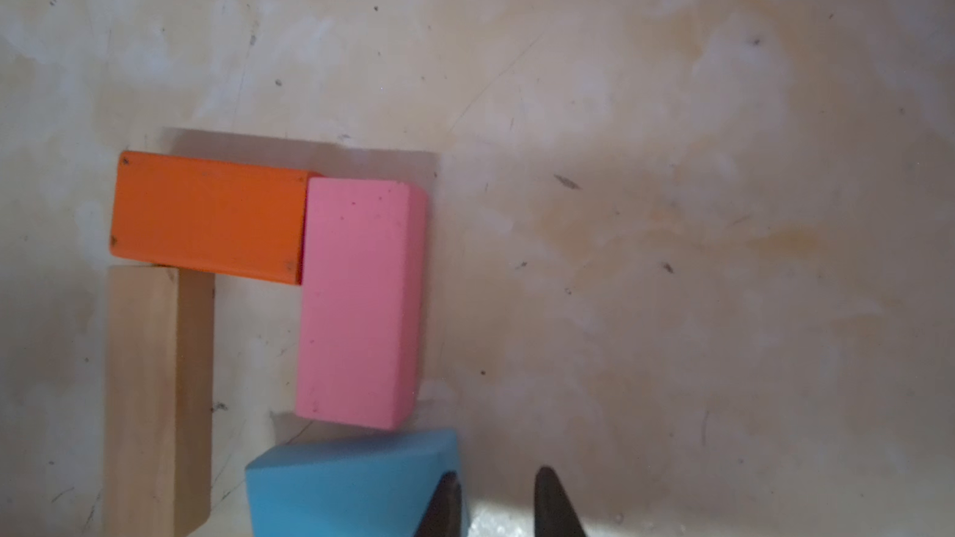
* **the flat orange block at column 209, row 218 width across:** 2.9 centimetres
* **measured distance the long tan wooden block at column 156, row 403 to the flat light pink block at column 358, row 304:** 6.9 centimetres
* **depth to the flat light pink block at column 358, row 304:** 10.8 centimetres
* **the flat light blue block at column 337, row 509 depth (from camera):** 11.0 centimetres
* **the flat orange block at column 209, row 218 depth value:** 11.5 centimetres
